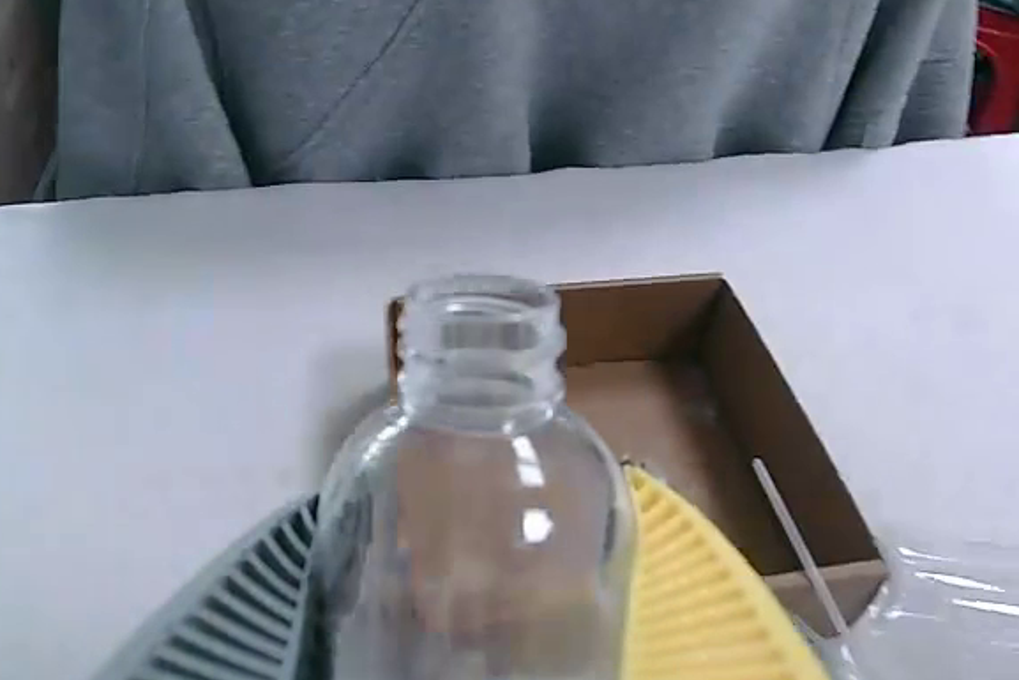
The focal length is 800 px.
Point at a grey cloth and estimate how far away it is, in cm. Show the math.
Position in the image: (255, 39)
Edge pixels: (62, 47), (972, 47)
Apparent size = 972 - 62 = 910 px
True size ~ 54.4 cm
Distance from the camera = focal length * true size / apparent size = 800 * 54.4 / 910 = 47.8 cm
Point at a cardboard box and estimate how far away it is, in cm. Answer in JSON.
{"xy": [671, 373], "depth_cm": 36.8}
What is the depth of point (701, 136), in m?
0.508
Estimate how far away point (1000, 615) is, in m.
0.284
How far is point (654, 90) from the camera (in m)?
0.487
